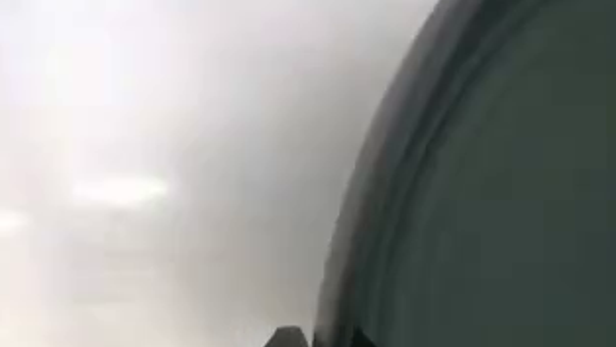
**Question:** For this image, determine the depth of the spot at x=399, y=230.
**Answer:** 5.0 in

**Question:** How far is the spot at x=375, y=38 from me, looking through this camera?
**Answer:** 8.5 in

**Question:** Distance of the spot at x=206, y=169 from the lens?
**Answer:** 8.1 in

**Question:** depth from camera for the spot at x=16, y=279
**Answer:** 7.7 in

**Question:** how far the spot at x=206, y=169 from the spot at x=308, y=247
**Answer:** 1.7 in

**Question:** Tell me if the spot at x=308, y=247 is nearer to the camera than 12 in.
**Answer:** yes

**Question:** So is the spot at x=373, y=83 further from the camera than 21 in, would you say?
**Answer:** no

